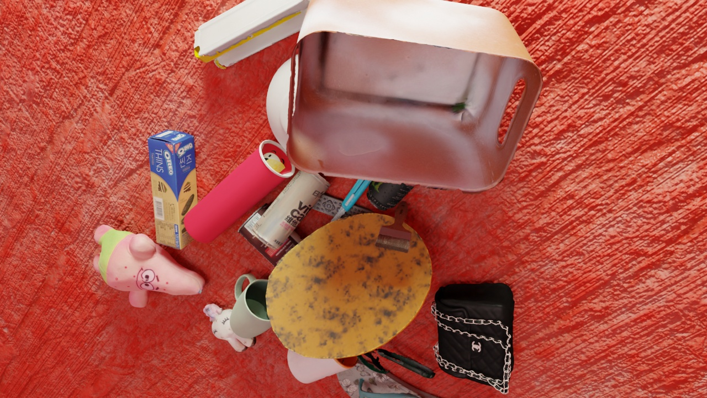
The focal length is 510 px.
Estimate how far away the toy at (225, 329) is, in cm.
99.6
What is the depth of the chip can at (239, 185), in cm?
84.9
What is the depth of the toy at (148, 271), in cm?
97.6
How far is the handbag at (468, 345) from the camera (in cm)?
77.8
